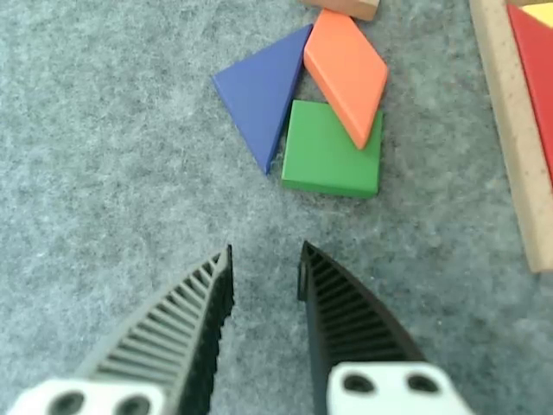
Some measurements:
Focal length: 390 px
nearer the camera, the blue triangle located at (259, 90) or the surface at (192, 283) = The surface at (192, 283).
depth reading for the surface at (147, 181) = 15.1 cm.
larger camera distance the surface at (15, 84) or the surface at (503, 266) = The surface at (15, 84).
